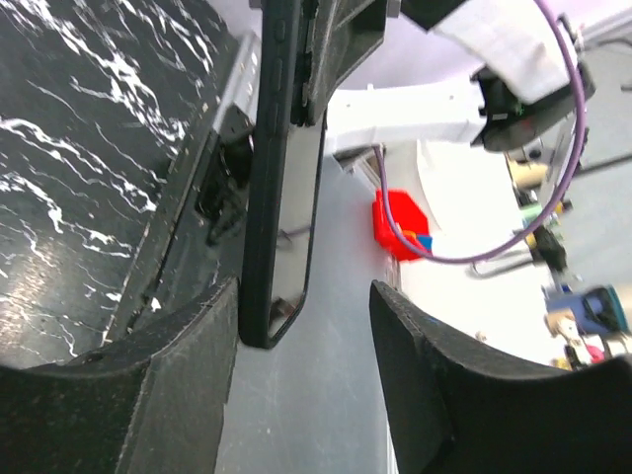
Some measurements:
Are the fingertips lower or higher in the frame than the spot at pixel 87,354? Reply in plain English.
The fingertips are higher in the frame.
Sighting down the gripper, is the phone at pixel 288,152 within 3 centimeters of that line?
no
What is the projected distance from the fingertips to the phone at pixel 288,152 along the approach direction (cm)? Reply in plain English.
The forward distance from the fingertips along the gripper's pointing direction to the phone at pixel 288,152 is 3.1 centimeters.
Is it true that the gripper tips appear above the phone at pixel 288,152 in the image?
No.
